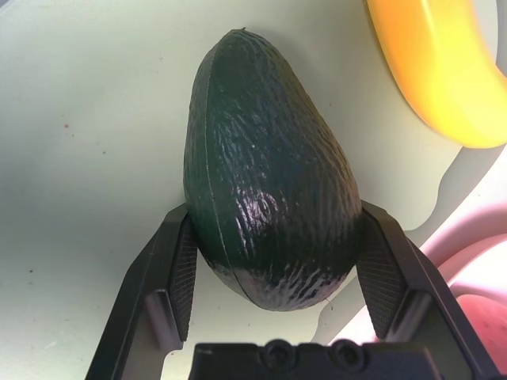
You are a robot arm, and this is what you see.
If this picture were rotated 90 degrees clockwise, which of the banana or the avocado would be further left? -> The avocado
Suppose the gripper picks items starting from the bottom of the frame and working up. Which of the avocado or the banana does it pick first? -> The avocado
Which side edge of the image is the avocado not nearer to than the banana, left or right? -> Right
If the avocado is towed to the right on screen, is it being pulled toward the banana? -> Yes
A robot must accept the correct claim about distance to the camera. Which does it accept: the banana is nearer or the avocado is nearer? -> The avocado is nearer
